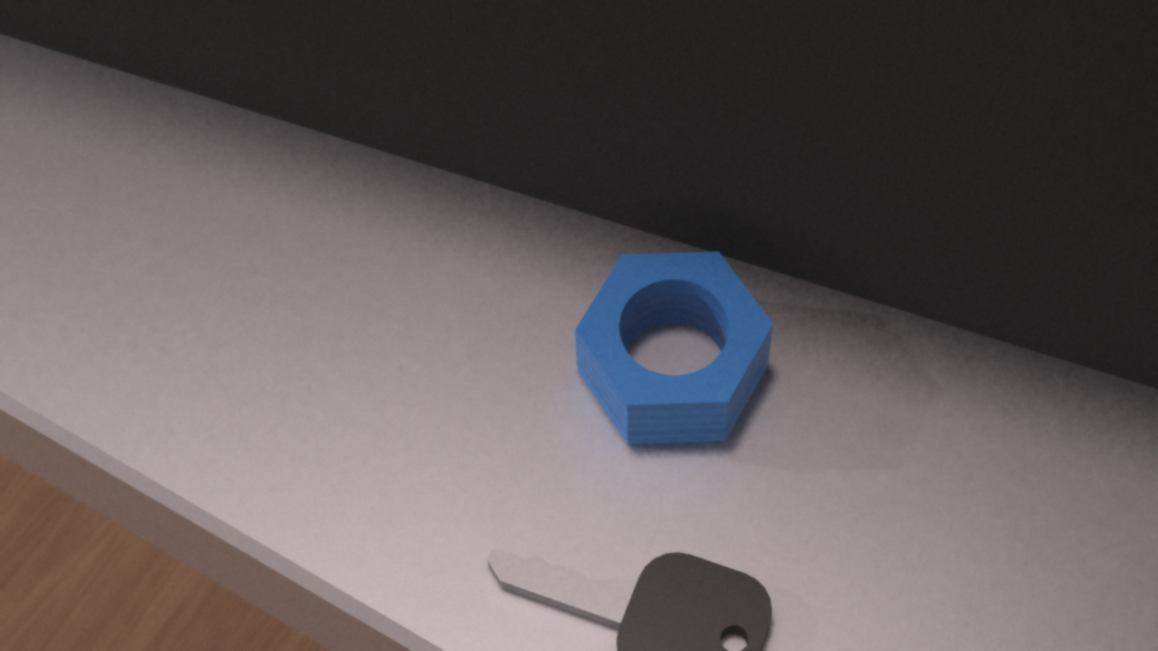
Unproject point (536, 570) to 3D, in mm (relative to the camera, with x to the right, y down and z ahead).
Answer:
(-6, 36, 304)

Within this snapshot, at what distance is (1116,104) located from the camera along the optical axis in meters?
0.265

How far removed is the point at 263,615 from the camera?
1290mm

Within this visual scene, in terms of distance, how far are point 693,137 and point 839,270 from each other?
1.37 inches

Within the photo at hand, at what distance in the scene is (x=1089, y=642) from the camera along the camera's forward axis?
0.300 metres

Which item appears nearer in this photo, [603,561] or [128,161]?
[603,561]

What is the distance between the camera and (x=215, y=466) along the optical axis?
31.7 centimetres

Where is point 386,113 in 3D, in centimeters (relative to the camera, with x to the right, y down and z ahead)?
(-3.1, -3.4, 33.4)

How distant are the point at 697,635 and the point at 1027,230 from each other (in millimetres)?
75

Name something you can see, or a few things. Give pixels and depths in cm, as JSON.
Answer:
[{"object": "key", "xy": [653, 605], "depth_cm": 30.1}]

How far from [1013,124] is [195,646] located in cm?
107.0

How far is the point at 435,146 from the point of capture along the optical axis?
0.337 meters

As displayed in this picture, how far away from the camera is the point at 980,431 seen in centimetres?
31.7

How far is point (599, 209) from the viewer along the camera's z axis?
13.18 inches

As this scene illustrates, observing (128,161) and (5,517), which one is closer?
(128,161)

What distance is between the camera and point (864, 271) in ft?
1.055

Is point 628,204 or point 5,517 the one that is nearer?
point 628,204

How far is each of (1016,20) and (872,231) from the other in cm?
5.8
